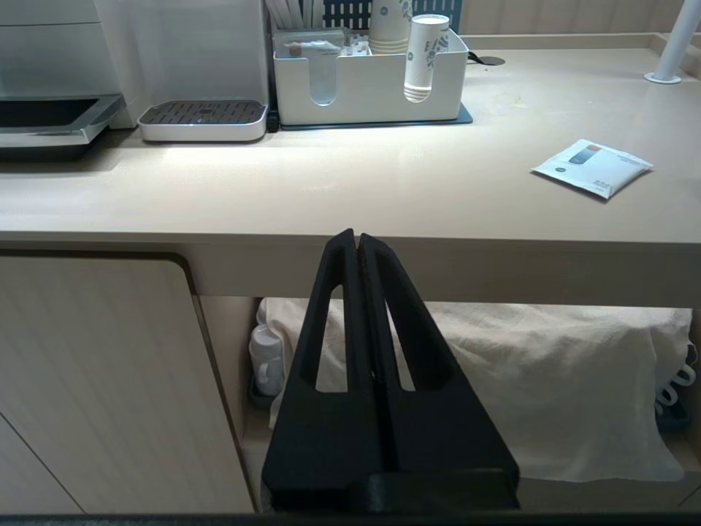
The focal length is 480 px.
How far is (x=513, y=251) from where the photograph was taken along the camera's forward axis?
521 mm

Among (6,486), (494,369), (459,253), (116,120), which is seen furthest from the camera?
(6,486)

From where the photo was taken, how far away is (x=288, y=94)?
2.273 ft

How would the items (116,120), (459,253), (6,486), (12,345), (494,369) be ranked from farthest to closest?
(6,486), (494,369), (116,120), (12,345), (459,253)

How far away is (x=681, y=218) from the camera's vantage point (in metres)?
0.547

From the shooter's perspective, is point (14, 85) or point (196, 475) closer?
point (14, 85)

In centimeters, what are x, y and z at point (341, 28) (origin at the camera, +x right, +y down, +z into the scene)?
(-1.5, -35.0, 71.0)

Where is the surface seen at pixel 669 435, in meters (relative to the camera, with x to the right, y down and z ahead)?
(0.561, 0.304, 0.872)

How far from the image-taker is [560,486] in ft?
2.910

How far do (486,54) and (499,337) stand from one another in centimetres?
58.7

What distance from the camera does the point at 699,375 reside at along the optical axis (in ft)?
2.776

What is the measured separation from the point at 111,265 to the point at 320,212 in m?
0.252

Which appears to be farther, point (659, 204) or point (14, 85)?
point (14, 85)

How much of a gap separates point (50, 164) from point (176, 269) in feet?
0.925

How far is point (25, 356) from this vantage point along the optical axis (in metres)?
0.658

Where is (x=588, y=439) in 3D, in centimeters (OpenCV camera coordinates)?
(40.2, 30.0, 83.1)

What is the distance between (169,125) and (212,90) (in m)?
0.103

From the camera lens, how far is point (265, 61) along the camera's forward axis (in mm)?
687

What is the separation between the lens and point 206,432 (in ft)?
2.538

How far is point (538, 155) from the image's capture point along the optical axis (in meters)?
0.661

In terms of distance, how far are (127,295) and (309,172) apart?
0.278 metres

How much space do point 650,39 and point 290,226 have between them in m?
0.934

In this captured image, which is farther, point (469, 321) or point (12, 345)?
point (469, 321)
